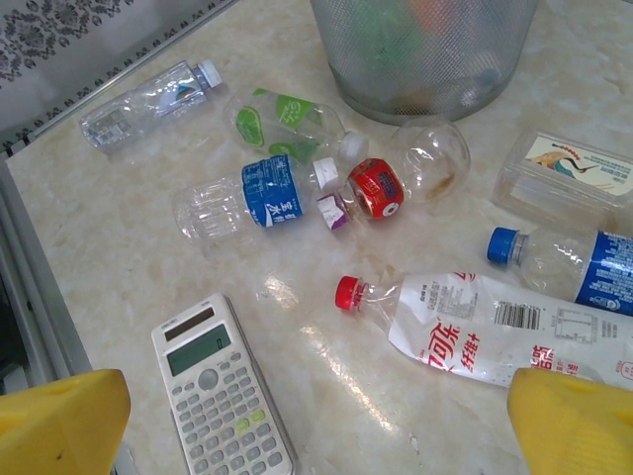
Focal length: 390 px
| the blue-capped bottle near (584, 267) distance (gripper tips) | 27 cm |
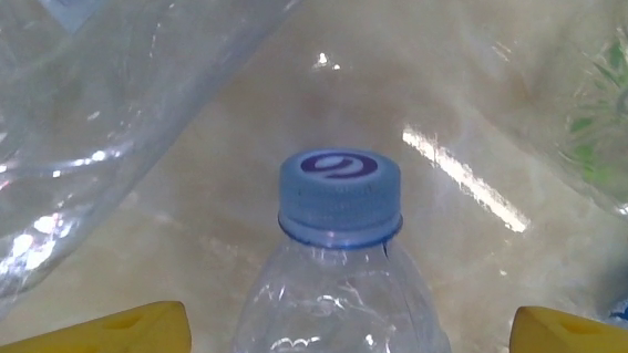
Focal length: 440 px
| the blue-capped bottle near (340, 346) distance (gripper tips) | 6 cm |
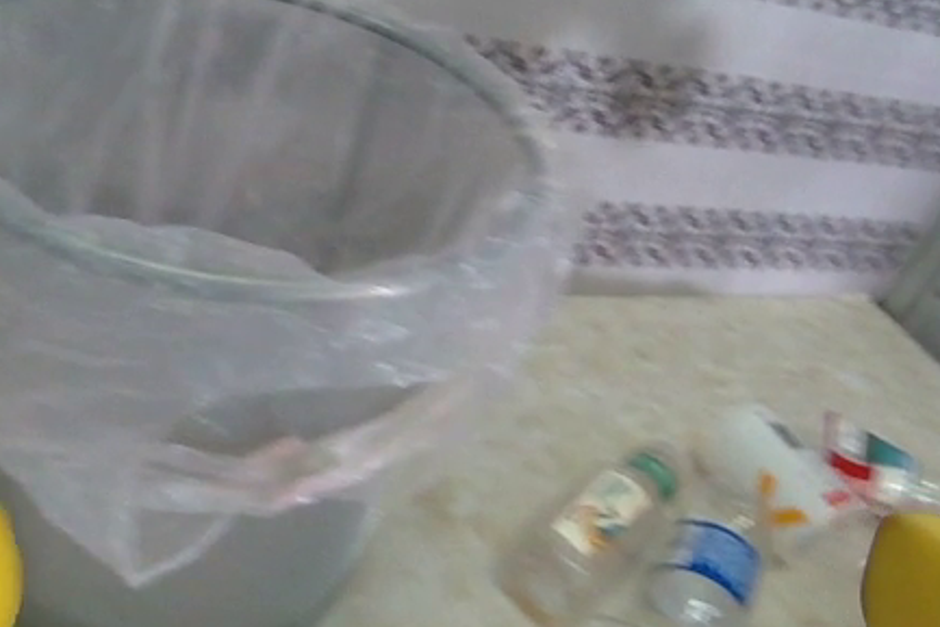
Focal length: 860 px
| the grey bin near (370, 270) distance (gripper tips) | 18 cm |
